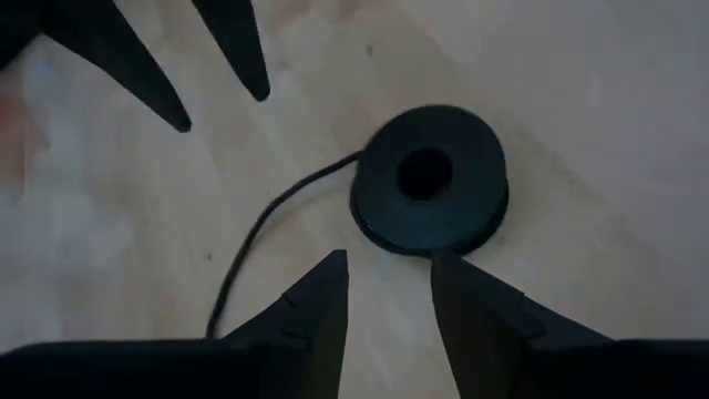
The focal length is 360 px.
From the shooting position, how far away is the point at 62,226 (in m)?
0.317

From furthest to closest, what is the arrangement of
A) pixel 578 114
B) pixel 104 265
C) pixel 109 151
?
1. pixel 109 151
2. pixel 104 265
3. pixel 578 114

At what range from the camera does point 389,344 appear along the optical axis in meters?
0.174

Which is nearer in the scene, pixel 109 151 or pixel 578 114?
pixel 578 114

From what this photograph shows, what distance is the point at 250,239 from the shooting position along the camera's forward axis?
227mm

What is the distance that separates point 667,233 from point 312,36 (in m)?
0.244

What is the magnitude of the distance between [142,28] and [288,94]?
24.2cm

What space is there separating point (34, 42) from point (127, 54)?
0.526m

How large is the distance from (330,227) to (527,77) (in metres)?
0.135

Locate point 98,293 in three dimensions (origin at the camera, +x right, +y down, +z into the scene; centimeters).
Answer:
(-19.5, 6.9, 26.9)

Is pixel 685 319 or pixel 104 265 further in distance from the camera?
pixel 104 265

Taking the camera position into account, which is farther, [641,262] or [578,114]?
[578,114]

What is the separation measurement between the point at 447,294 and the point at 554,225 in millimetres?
100

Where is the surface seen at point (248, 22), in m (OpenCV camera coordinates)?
(-0.047, -0.077, 0.155)

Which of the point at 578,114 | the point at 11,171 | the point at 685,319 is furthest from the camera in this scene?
the point at 11,171

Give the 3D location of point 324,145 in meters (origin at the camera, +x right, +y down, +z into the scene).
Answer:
(-0.021, -0.035, 0.231)

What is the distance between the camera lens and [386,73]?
0.755 feet

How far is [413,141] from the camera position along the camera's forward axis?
16.5cm

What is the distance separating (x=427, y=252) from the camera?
0.156 meters

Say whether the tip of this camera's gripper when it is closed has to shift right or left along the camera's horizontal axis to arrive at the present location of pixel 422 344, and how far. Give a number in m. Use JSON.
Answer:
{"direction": "right", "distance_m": 0.020}

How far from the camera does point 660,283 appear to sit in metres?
0.141

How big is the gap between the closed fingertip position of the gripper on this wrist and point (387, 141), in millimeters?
78

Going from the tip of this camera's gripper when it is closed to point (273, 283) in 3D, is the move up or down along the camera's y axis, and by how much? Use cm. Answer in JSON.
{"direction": "down", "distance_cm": 3.0}

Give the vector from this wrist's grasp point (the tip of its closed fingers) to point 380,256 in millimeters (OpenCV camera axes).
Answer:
(2, 11, 82)

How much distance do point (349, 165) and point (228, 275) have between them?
0.334 ft

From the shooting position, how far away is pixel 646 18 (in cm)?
17.6

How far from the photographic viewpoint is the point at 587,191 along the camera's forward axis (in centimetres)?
16.2
